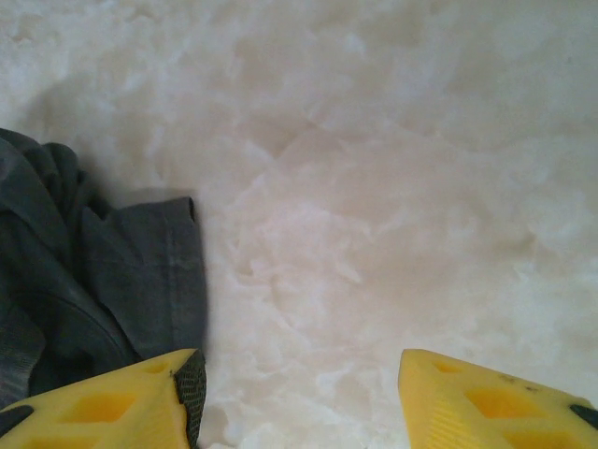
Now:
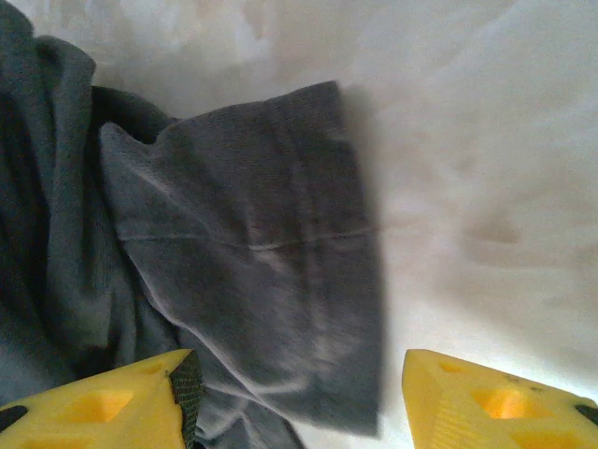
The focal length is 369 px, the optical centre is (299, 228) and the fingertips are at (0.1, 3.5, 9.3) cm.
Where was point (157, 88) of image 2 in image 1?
[107, 193]
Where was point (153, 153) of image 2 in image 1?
[104, 223]
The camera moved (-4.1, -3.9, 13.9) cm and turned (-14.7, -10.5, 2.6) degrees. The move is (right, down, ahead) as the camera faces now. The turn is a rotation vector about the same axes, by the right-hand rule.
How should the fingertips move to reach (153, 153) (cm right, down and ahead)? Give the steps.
Same point in image 1: (104, 223)
Lens distortion: small, but the point shifts too little to triangulate reliably
Estimated depth ≈ 12.1 cm
Right of the camera = (x - centre x) × depth / focal length = (153 - 299) × 12.1 / 369 = -4.8 cm
Down from the camera = (y - centre y) × depth / focal length = (153 - 228) × 12.1 / 369 = -2.5 cm
Offset = (right, down, depth) - fingertips = (-4.8, -2.5, 12.1) - (0.1, 3.5, 9.3) = (-4.9, -6.0, 2.8) cm
Between the fingers? no
